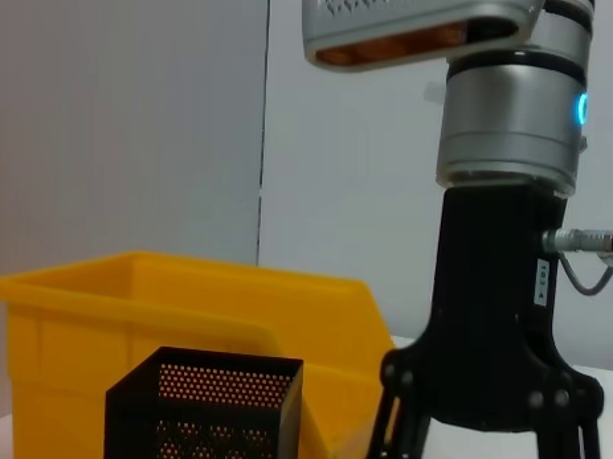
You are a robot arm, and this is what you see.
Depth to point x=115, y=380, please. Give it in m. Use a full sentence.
The depth of point x=115, y=380 is 0.450 metres.
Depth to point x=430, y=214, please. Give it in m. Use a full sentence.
The depth of point x=430, y=214 is 0.875 metres.
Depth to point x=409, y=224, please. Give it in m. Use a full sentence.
The depth of point x=409, y=224 is 0.884 metres.
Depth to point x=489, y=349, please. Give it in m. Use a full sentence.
The depth of point x=489, y=349 is 0.275 metres.
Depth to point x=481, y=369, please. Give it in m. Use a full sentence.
The depth of point x=481, y=369 is 0.275 metres.
